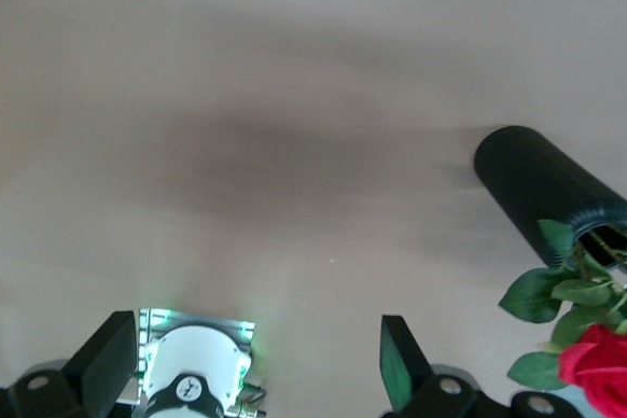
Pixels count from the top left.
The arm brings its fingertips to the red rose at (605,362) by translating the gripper 23.4 centimeters to the right, 8.8 centimeters down and 11.4 centimeters forward.
